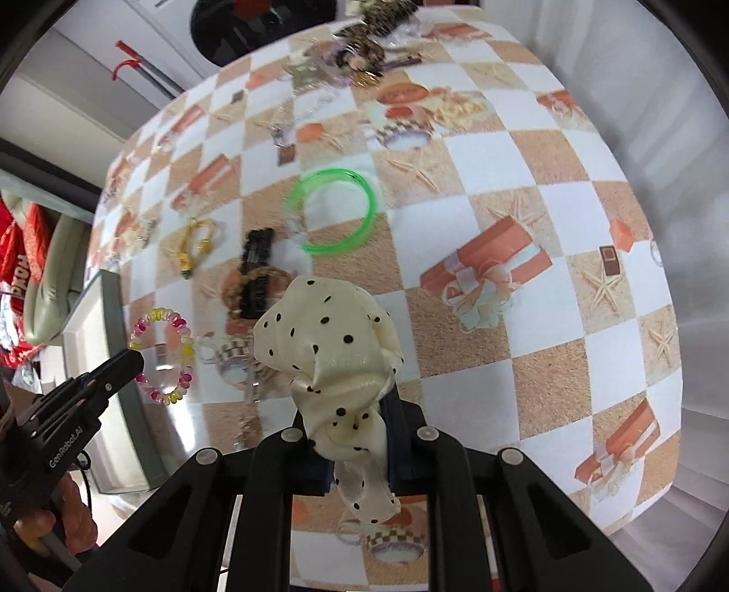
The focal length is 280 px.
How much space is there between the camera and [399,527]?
171mm

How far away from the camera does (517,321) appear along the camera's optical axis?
0.576 ft

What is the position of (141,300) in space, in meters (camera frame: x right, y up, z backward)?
(-0.260, 0.013, -0.266)

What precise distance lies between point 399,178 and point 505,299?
12.6 cm

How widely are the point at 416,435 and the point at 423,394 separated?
0.373 feet

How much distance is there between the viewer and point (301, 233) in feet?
0.730

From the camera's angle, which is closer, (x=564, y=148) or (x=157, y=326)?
(x=564, y=148)

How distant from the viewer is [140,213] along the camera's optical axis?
0.963ft

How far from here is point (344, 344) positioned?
0.079m

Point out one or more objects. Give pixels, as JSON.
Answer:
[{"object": "cream polka-dot scrunchie", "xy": [328, 337]}]

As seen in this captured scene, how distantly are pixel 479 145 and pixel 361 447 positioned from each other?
0.801 ft

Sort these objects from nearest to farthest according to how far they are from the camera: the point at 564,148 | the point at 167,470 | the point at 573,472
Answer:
the point at 573,472 → the point at 564,148 → the point at 167,470

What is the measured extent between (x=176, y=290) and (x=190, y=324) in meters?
0.045

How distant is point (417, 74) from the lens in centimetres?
22.1

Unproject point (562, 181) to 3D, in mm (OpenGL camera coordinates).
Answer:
(178, 113, -176)

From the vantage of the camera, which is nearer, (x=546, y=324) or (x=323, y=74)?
(x=546, y=324)

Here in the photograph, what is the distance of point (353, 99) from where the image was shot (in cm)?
23.2

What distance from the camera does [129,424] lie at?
215 millimetres
